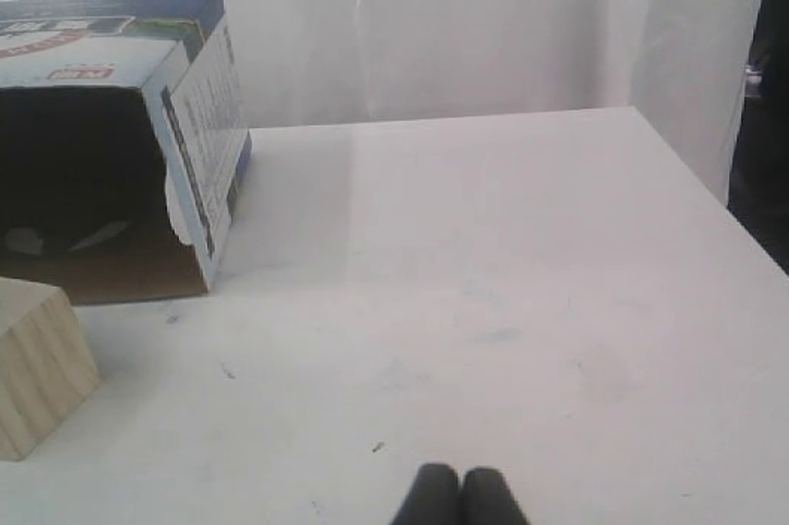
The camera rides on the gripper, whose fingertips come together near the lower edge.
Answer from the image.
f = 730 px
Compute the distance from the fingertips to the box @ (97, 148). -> ~0.443m
